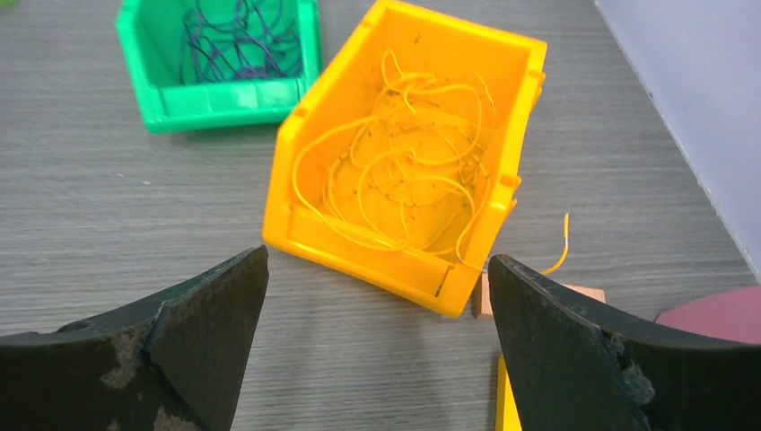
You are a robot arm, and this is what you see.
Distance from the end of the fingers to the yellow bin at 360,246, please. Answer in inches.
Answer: ~2.4 in
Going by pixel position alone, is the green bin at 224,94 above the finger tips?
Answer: Yes
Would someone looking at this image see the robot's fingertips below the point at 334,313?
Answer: No
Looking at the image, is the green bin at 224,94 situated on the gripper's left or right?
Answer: Left
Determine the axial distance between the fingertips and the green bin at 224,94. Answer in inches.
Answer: ~5.8 in
